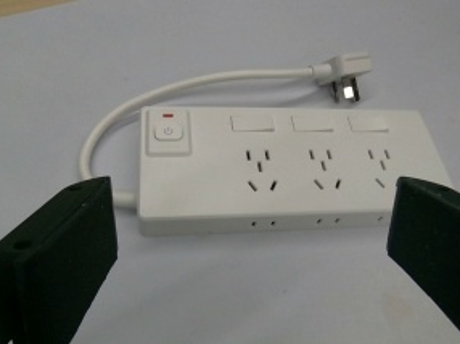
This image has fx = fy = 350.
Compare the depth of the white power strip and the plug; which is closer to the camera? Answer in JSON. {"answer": "white power strip"}
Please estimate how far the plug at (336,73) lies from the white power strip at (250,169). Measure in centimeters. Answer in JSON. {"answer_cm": 12.0}
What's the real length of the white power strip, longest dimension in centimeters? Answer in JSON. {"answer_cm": 20.8}
